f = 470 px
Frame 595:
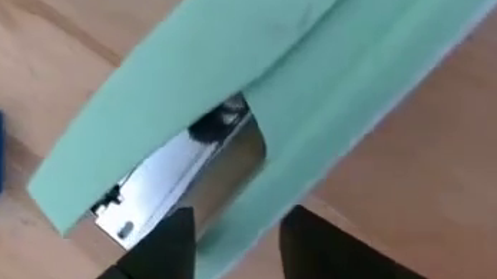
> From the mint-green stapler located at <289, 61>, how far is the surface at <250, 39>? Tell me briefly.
Close to 1.0 cm.
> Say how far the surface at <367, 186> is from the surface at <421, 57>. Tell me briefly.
Somewhere around 5.3 cm.
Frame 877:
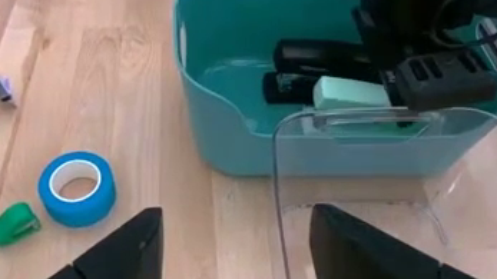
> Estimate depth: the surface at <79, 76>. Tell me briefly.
48.2 cm.
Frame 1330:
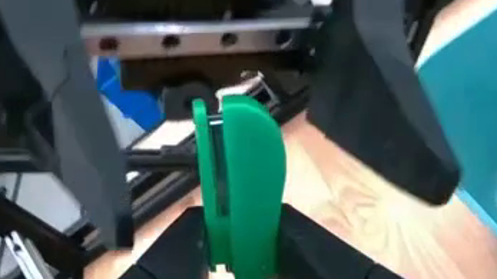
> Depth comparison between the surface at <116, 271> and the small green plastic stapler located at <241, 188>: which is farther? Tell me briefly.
The surface at <116, 271> is farther.
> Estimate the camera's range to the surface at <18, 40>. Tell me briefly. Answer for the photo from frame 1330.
That's 11.0 cm.
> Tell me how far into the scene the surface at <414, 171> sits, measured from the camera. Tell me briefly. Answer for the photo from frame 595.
Somewhere near 12.9 cm.
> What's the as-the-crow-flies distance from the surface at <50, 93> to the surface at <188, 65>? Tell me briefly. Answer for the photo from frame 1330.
6.8 cm
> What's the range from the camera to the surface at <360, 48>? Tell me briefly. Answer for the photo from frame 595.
I'd estimate 9.2 cm.
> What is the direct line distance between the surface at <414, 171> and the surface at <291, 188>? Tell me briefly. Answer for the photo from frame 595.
Roughly 4.3 cm.
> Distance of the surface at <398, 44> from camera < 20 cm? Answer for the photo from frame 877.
Nope
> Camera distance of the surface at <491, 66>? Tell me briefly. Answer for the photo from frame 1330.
Estimated at 31.6 cm.
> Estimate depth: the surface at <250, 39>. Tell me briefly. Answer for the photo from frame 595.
Maybe 9.7 cm.
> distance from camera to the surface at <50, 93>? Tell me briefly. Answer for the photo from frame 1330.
10.5 cm or so.
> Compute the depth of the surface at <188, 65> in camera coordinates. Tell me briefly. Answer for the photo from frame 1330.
Its depth is about 16.6 cm.
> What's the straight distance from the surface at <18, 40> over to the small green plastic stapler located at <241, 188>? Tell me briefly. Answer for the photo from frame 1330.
They're about 6.8 cm apart.
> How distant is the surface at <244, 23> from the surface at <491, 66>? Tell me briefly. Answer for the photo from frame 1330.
Somewhere around 22.1 cm.
